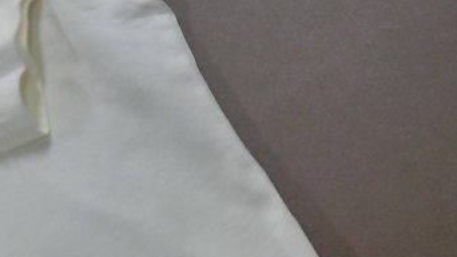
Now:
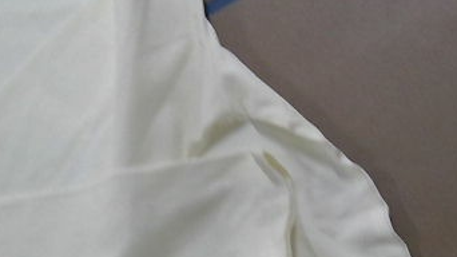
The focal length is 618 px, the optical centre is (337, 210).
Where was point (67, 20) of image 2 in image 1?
out of view
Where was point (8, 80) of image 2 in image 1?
out of view
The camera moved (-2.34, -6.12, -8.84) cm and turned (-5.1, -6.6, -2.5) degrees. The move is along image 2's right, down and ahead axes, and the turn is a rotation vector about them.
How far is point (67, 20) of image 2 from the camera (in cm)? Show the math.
In image 1: out of view, so can't triangulate
Depth by eye ~ 40.5 cm
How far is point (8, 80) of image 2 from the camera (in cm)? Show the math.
In image 1: out of view, so can't triangulate
Depth by eye ~ 40.3 cm
